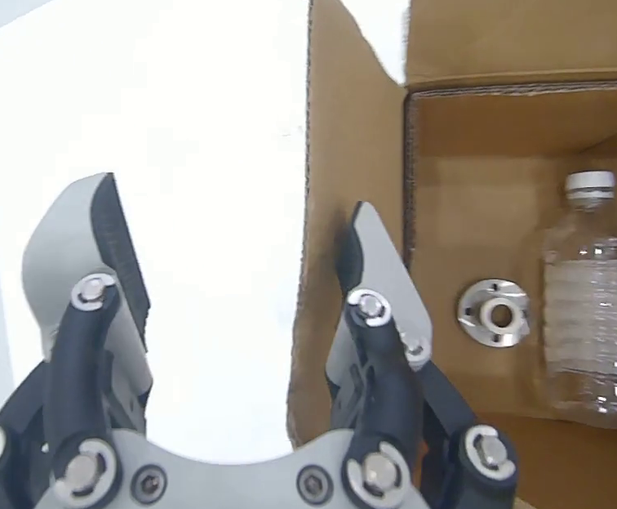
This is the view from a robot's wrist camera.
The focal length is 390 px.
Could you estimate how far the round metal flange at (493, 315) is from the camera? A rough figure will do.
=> I'd estimate 35 centimeters.
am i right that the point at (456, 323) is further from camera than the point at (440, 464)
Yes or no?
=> yes
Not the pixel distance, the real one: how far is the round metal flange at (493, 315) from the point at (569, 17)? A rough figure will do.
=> Straight line: 23 centimeters.
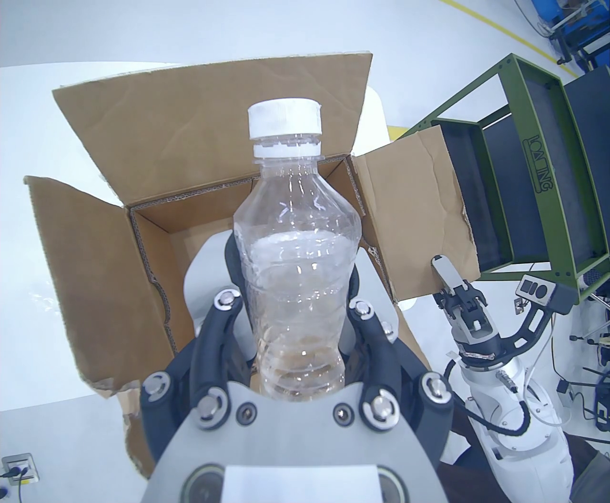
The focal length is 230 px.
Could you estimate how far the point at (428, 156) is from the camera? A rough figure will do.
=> I'd estimate 31 centimeters.
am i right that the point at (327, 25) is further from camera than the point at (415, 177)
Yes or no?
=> yes
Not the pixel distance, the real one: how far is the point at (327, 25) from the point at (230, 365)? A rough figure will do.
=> Straight line: 148 centimeters.
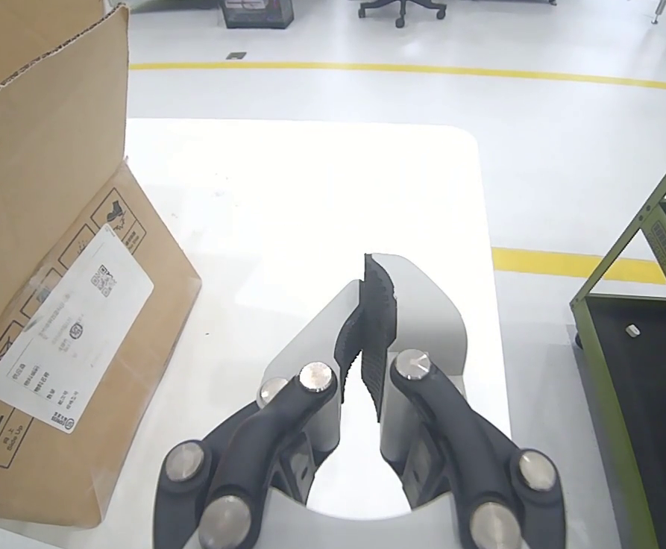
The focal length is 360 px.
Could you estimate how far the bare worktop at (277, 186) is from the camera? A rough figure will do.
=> I'd estimate 50 centimeters.
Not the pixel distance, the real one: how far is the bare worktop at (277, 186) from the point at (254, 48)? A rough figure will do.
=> Straight line: 228 centimeters.
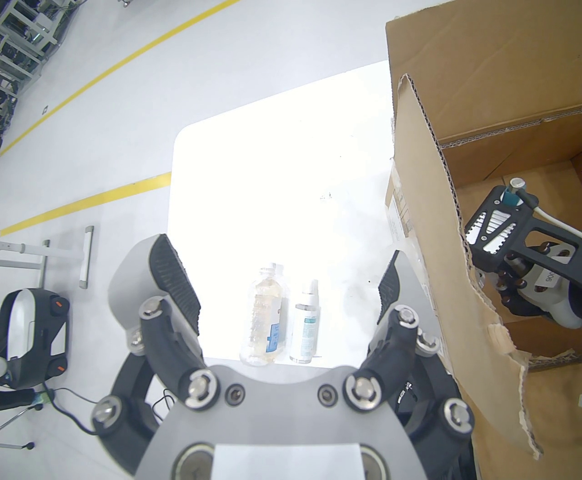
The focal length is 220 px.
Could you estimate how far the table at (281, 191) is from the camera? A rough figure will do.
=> I'd estimate 44 centimeters.
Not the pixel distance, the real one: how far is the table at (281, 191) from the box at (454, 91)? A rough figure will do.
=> Straight line: 30 centimeters.
